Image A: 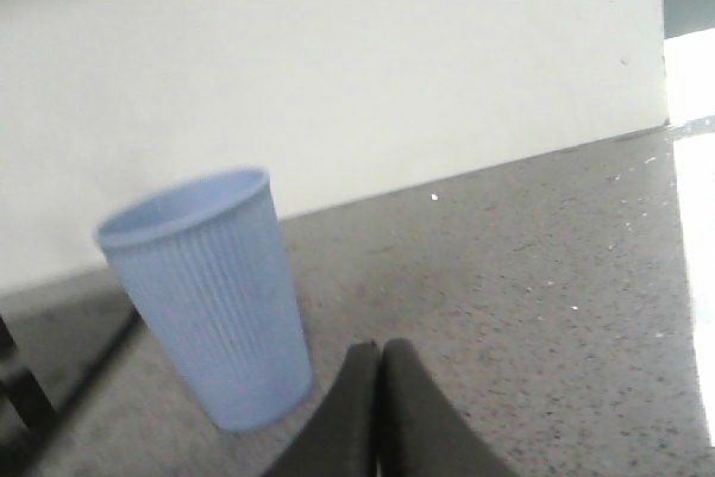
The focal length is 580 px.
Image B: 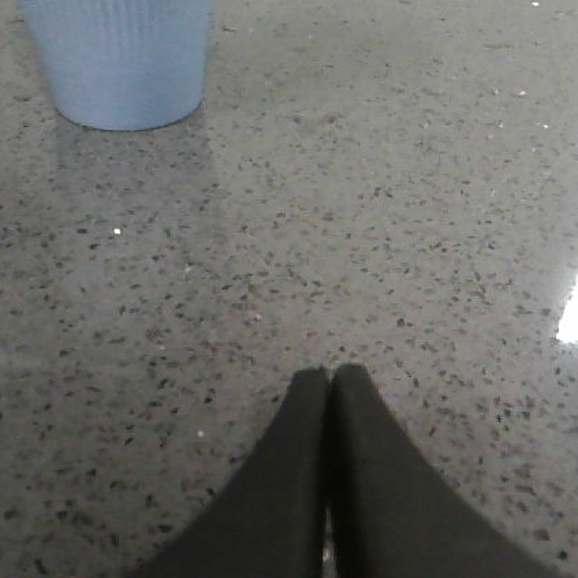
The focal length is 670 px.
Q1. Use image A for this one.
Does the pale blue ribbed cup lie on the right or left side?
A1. Left

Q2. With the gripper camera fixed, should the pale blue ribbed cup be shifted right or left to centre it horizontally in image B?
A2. Right

